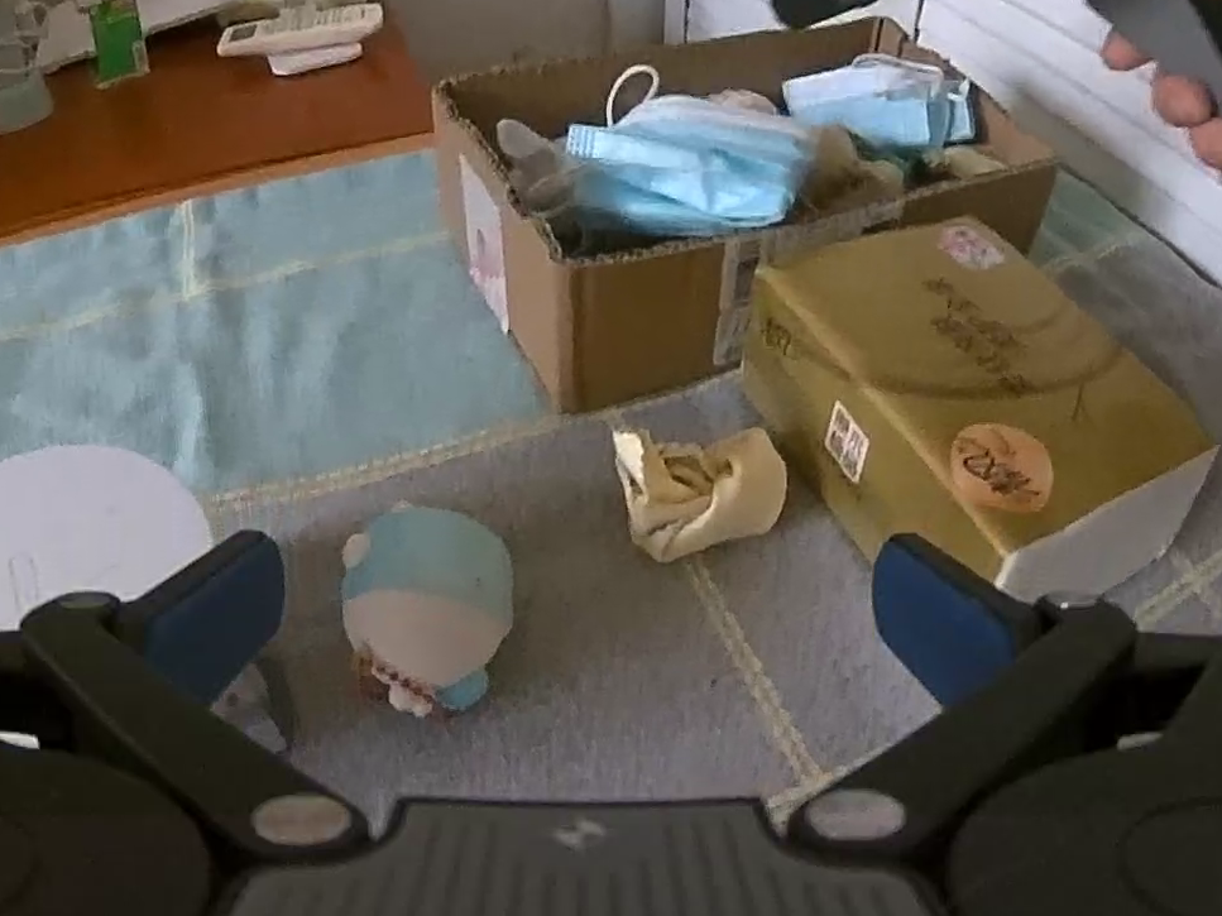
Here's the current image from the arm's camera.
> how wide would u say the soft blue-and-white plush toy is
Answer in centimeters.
~4.3 cm
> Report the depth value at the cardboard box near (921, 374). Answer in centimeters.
~25.3 cm
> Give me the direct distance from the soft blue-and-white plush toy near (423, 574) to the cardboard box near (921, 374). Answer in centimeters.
~14.6 cm
